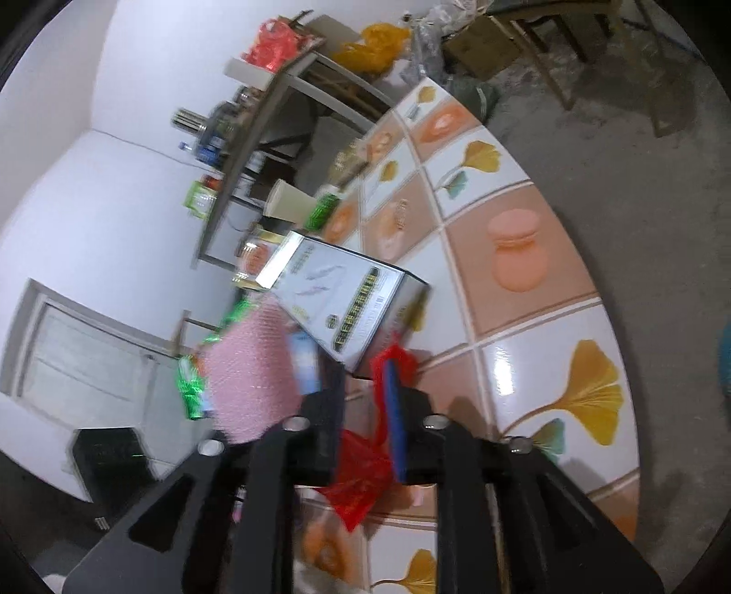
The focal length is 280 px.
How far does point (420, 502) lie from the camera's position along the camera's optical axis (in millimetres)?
129

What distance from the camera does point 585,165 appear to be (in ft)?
1.64

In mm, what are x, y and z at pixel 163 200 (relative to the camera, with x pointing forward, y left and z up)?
(1829, 1672, 858)

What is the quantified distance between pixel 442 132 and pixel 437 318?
0.676 ft

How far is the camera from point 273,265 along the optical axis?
325mm

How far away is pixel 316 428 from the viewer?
0.08 m

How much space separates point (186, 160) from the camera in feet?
6.73

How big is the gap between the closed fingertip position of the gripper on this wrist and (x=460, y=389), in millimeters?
56

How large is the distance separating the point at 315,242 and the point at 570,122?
0.88 m

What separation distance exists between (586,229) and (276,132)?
6.263 feet

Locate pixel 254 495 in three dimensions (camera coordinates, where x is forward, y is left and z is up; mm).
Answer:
(51, 25, -45)

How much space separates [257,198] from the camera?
185.2cm

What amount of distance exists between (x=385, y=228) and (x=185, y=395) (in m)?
0.39

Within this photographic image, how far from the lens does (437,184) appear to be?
22.6cm

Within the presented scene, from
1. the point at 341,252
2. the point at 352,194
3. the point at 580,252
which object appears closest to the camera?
the point at 341,252

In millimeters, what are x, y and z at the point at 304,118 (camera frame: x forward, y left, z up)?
(1549, 376, 1217)

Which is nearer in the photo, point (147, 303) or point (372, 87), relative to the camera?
point (372, 87)

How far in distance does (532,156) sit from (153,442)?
2.52 metres

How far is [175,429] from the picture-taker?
1.50 metres

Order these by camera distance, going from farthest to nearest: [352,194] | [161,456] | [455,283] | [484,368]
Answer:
1. [161,456]
2. [352,194]
3. [455,283]
4. [484,368]

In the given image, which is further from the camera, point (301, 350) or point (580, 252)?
point (580, 252)

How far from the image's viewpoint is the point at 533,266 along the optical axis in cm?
13.6

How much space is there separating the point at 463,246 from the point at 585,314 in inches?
3.69

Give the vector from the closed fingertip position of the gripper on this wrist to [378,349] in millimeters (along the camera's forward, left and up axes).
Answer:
(56, -10, 5)

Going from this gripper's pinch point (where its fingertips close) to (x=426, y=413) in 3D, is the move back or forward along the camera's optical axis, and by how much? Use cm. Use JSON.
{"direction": "back", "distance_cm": 4.4}

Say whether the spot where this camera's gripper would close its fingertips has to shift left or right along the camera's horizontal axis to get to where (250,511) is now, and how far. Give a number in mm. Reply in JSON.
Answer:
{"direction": "left", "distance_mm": 26}

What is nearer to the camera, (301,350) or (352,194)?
(301,350)
